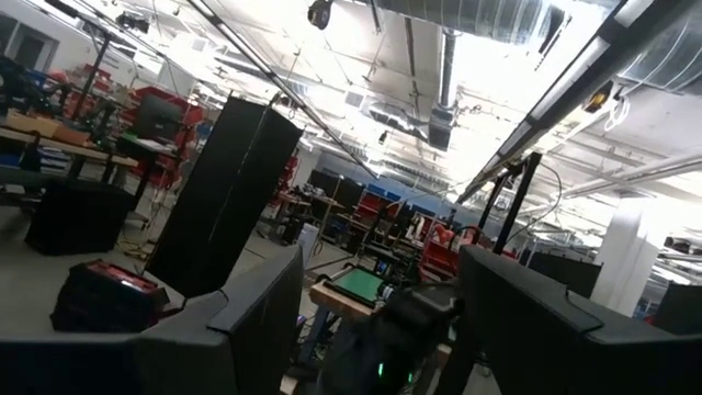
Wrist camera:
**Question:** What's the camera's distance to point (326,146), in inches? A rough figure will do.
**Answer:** 233 inches.

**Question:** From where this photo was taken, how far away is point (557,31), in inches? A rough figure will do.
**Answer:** 83 inches.

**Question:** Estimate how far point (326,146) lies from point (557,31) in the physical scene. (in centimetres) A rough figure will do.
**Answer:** 416 centimetres.

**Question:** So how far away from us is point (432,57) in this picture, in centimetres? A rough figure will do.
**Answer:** 384 centimetres.

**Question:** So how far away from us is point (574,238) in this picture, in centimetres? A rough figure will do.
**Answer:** 479 centimetres.

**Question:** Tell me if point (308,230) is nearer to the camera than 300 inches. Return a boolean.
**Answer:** True

